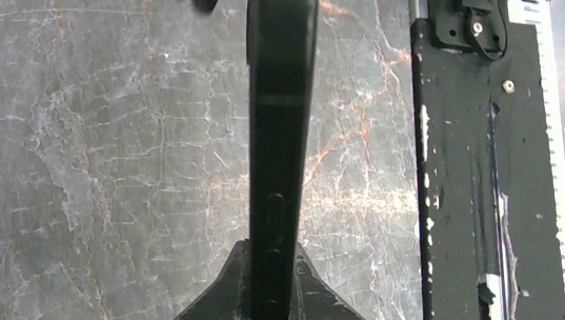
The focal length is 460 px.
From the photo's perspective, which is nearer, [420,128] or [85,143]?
[85,143]

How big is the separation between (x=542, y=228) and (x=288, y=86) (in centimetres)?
37.0

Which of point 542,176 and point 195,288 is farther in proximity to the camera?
point 542,176

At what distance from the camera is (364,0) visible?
0.384 m

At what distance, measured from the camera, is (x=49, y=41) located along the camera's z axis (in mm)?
325

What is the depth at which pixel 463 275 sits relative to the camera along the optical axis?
33.8cm

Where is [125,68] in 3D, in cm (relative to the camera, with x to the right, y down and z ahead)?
(-11.2, -6.4, 33.0)

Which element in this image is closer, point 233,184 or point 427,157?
point 233,184

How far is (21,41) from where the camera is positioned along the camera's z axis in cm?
32.1

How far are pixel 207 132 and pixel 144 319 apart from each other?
135 millimetres

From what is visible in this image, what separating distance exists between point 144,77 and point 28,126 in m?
0.084

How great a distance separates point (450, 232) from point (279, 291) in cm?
29.3

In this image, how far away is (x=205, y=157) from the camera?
324 mm

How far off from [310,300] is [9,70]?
0.308 metres

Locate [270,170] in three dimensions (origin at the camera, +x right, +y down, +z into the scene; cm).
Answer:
(-0.2, 0.2, 6.5)

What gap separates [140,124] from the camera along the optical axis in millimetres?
322

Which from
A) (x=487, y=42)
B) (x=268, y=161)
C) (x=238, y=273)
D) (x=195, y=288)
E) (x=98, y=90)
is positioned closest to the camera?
(x=268, y=161)

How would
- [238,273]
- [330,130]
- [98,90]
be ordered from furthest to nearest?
[330,130]
[98,90]
[238,273]

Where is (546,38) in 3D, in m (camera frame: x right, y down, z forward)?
(0.233, -0.107, 0.408)

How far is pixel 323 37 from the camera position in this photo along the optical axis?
0.367 metres

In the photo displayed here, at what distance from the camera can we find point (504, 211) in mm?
356

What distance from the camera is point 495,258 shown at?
13.60 inches

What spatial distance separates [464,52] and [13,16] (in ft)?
1.139
